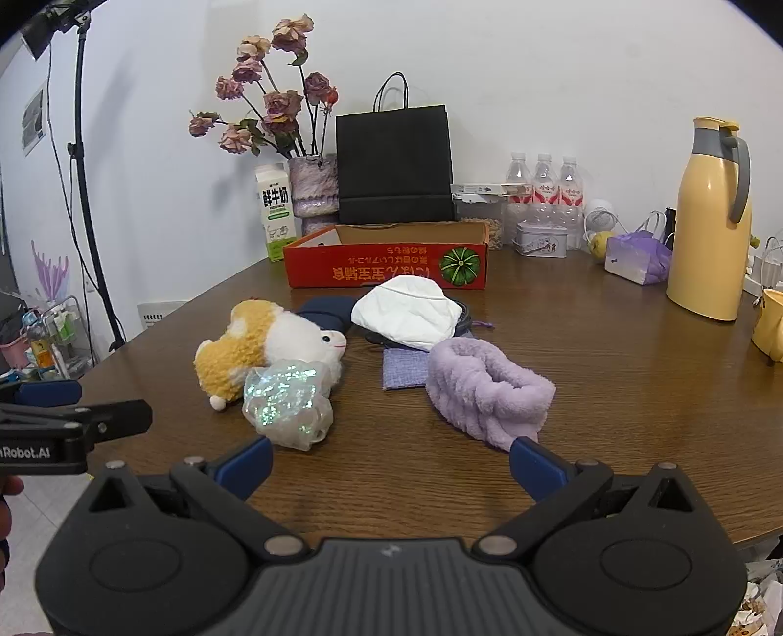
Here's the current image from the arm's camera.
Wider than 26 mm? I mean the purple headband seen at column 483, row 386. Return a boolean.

True

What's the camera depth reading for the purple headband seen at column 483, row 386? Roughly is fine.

215 mm.

